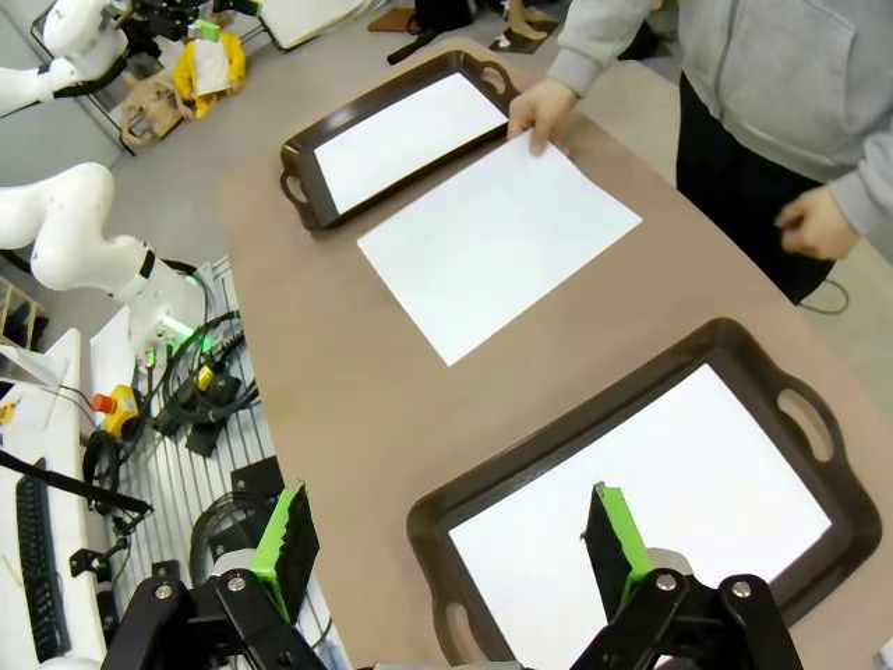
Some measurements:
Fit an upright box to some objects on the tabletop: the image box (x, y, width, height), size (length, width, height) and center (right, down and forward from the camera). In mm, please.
1. brown serving tray: [407, 318, 475, 346]; [434, 294, 24]; [182, 163, 410] mm

